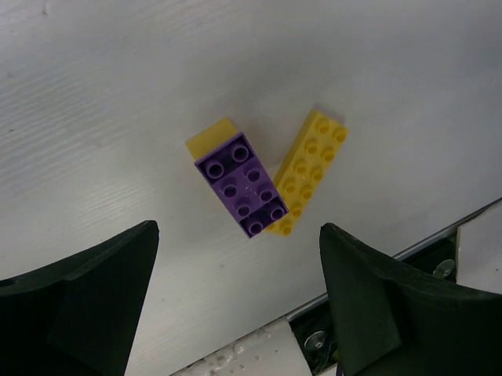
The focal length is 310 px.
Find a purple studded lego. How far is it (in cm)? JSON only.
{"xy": [232, 170], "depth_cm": 17.2}
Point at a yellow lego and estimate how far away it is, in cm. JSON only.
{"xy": [321, 136], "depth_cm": 21.5}
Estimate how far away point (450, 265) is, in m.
0.346
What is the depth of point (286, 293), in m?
0.288
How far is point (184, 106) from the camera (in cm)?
18.5
